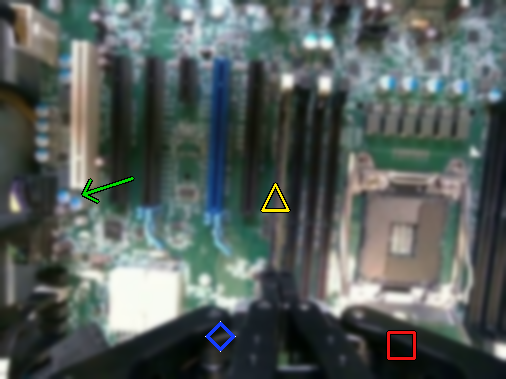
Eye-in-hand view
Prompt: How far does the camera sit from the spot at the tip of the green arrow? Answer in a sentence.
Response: The spot at the tip of the green arrow sits 19.8 cm from the camera.

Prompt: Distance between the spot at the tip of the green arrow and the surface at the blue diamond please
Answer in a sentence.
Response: Going straight from the spot at the tip of the green arrow to the surface at the blue diamond covers 14.7 cm.

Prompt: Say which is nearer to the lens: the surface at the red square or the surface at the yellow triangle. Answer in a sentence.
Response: When the surface at the red square and the surface at the yellow triangle are compared by distance to the camera, the closer is the surface at the red square.

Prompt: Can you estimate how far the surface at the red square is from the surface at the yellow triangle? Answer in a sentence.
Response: The straight-line distance between the surface at the yellow triangle and the surface at the red square is 11.5 cm.

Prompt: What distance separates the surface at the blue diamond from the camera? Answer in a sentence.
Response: Seen from the camera, the surface at the blue diamond lies at a depth of 9.8 cm.

